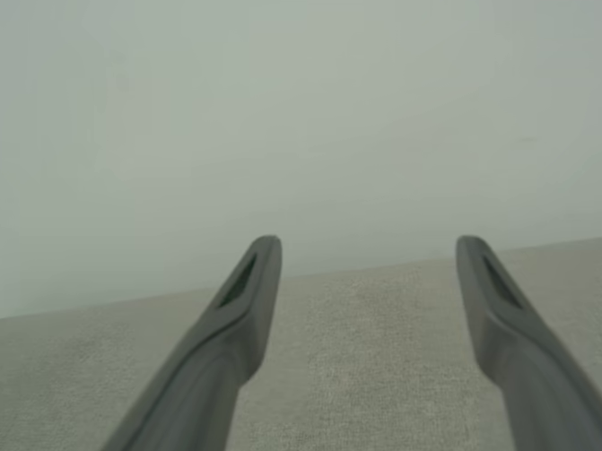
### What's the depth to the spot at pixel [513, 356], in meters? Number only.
0.073

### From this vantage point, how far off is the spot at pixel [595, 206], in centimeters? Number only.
57.2

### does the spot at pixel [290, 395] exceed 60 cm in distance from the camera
No.

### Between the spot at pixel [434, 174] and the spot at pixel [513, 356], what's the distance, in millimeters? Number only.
564

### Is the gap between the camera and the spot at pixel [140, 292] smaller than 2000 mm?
Yes.

